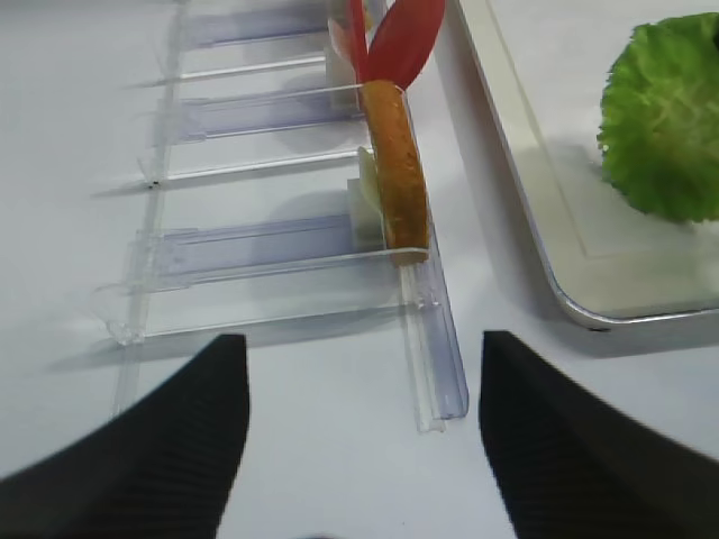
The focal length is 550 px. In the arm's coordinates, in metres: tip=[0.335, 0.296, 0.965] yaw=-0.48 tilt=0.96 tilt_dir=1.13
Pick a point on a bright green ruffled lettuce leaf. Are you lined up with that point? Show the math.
Bright green ruffled lettuce leaf: at (657, 139)
Going straight down, the gripper lands at: (382, 504)
Error right in the image ~ 0.169 m
Error up in the image ~ 0.187 m
Image right, in the arm's axes = (cos(yaw), sin(yaw)) = (cos(-0.48), sin(-0.48)) = (0.887, -0.462)
Image up, in the arm's axes = (-sin(yaw), cos(yaw)) = (0.462, 0.887)
Move = error right * image right + error up * image up = 0.169 * (0.887, -0.462) + 0.187 * (0.462, 0.887) = (0.236, 0.088) m
Goal = tip + move = (0.335, 0.296) + (0.236, 0.088) = (0.571, 0.384) m
Length of the move = sqrt(0.236**2 + 0.088**2) = 0.252 m
Lined up (within 0.02 m)? 0.252 >= 0.02, so no
